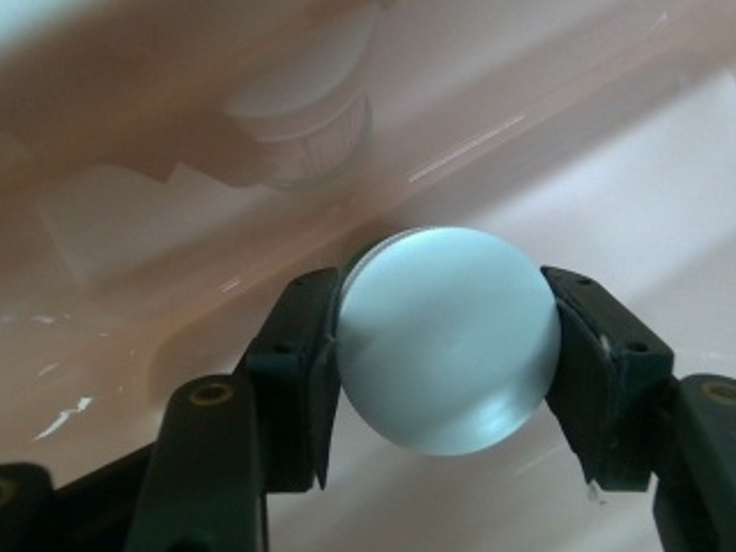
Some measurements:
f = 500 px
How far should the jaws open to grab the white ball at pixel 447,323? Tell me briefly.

For the white ball at pixel 447,323, the width is 1.6 inches.

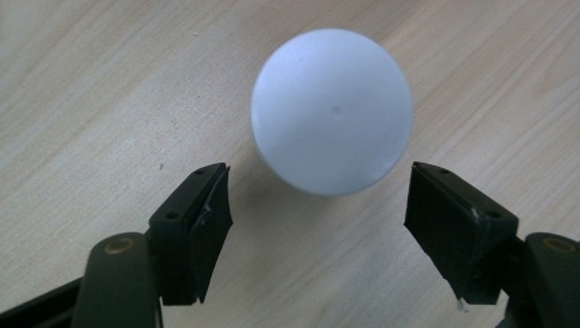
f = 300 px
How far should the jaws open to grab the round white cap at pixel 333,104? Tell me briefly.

For the round white cap at pixel 333,104, the width is 1.6 inches.

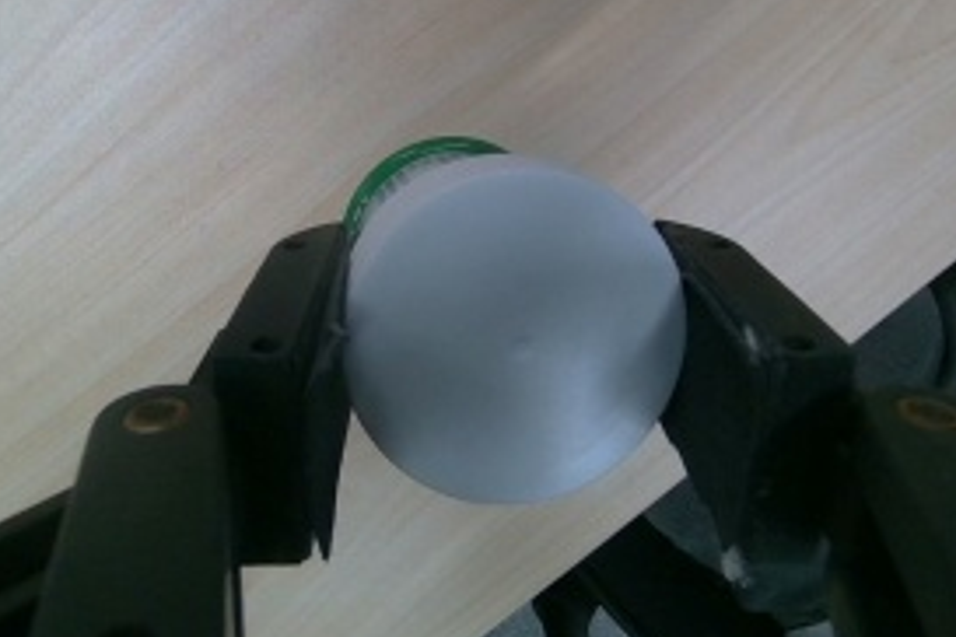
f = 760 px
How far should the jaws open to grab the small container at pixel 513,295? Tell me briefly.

For the small container at pixel 513,295, the width is 1.6 inches.

